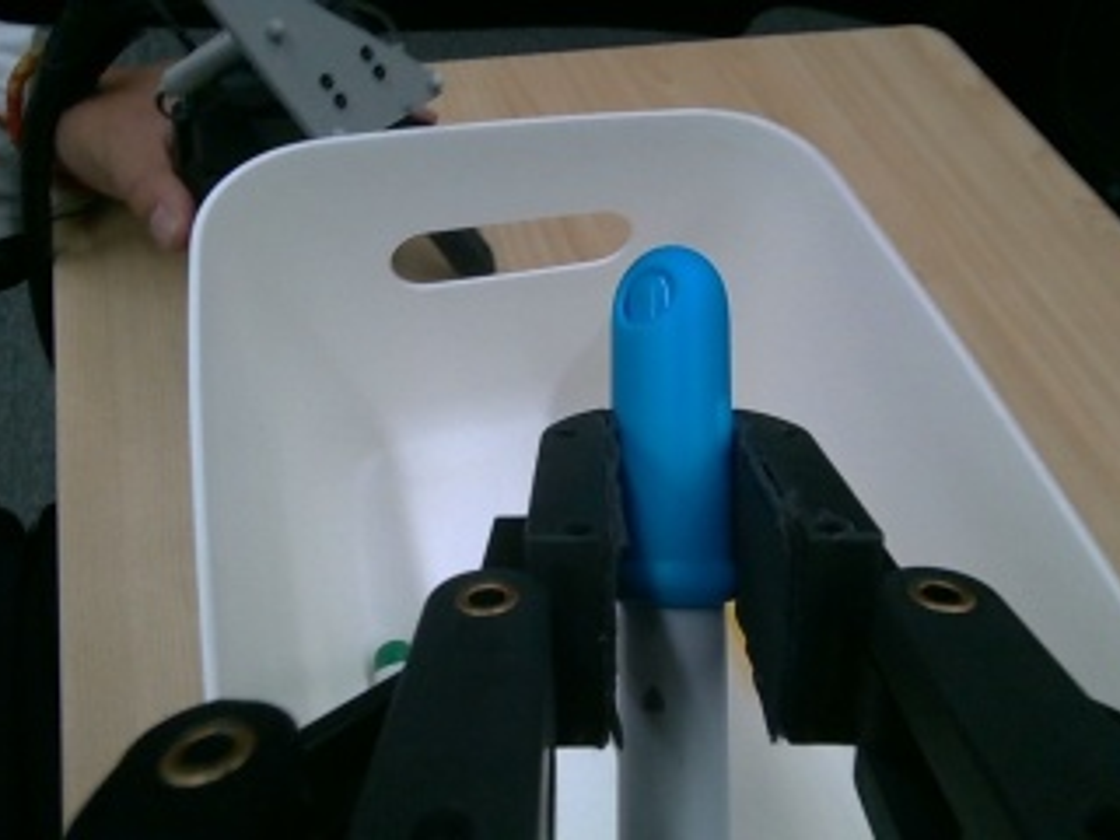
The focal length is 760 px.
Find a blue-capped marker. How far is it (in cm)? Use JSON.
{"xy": [673, 369], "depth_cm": 9.6}
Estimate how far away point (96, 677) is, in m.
0.258
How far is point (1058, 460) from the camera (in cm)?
37.2
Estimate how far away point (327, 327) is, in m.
0.254
